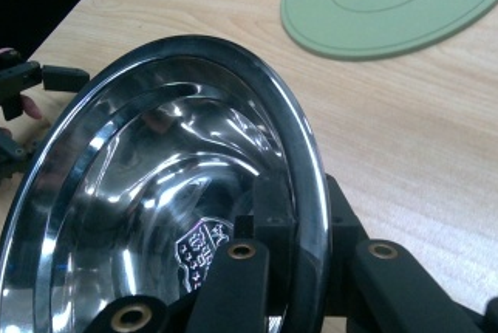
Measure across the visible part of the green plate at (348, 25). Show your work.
Physical size: about 12.3 cm
Edges: (285, 25), (467, 25)
Apparent size = 467 - 285 = 182 px
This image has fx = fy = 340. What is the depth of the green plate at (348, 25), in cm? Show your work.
Distance = focal length * physical size / apparent size = 340 * 12.3 / 182 = 23.0 cm
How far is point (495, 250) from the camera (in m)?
0.14
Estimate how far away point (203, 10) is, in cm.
32.4
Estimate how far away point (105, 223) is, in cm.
16.2
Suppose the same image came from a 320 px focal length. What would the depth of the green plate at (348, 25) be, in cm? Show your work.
Distance = focal length * physical size / apparent size = 320 * 12.3 / 182 = 21.6 cm
